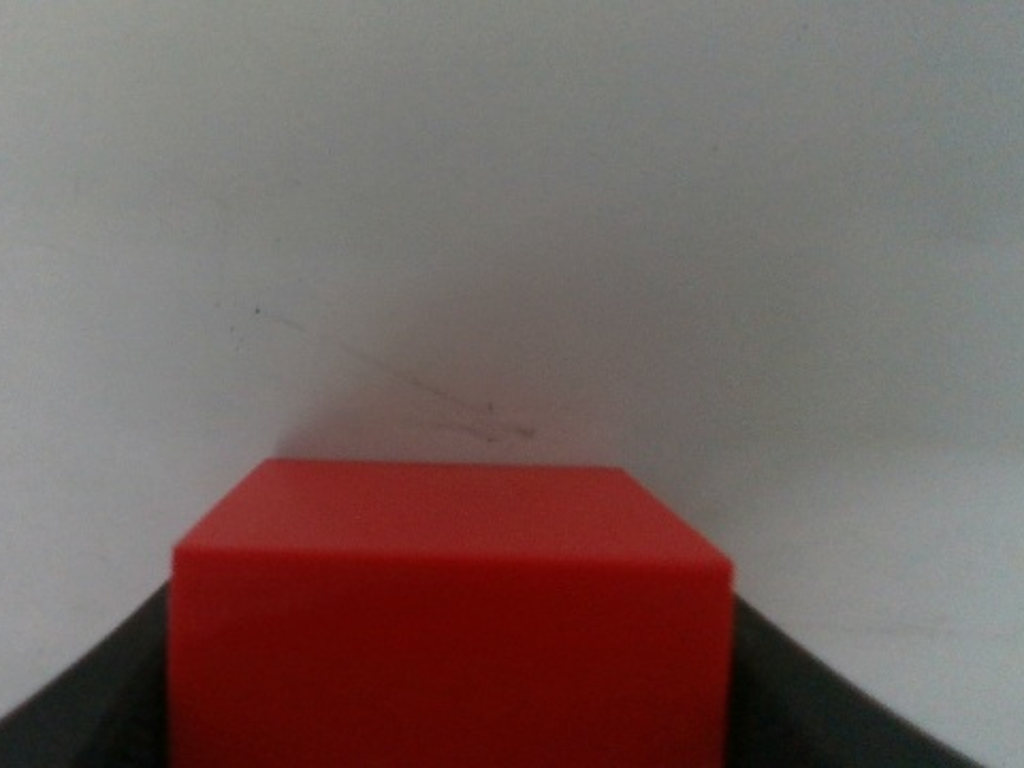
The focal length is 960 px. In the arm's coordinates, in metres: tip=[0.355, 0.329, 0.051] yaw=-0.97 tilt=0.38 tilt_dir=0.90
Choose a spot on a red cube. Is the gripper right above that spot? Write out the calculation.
Red cube: at (451, 619)
Where the gripper would land: (438, 640)
Offset right in the image ≈ 0.003 m
Offset up in the image ≈ 0.009 m
Image right, in the arm's axes = (cos(yaw), sin(yaw)) = (cos(-0.97), sin(-0.97)) = (0.565, -0.825)
Image up, in the arm's axes = (-sin(yaw), cos(yaw)) = (0.825, 0.565)
Move = offset right × image right + offset up × image up = 0.003 × (0.565, -0.825) + 0.009 × (0.825, 0.565) = (0.009, 0.003) m
New position = tip + move = (0.355, 0.329) + (0.009, 0.003) = (0.364, 0.332) m
Length of the move = √(0.009² + 0.003²) = 0.009 m
Lined up (within 0.02 m)? 0.009 < 0.02, so yes
